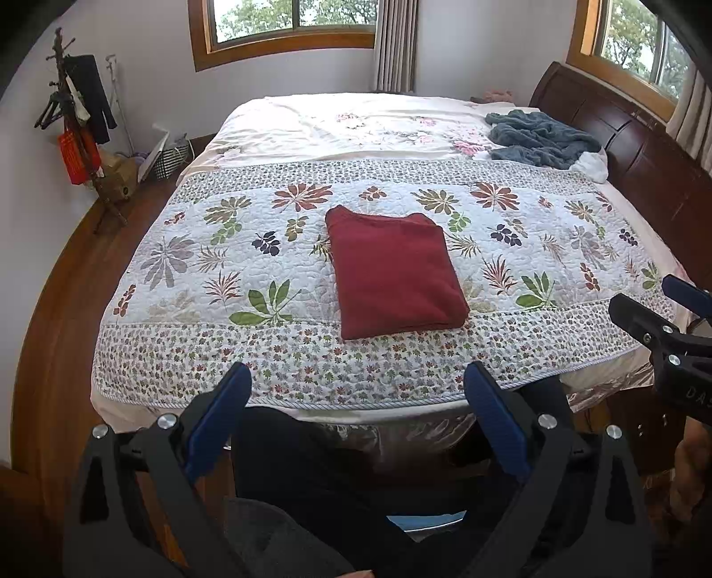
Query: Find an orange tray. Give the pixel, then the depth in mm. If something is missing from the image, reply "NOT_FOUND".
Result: NOT_FOUND
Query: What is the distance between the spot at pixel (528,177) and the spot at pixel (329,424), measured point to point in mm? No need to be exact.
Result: 1016 mm
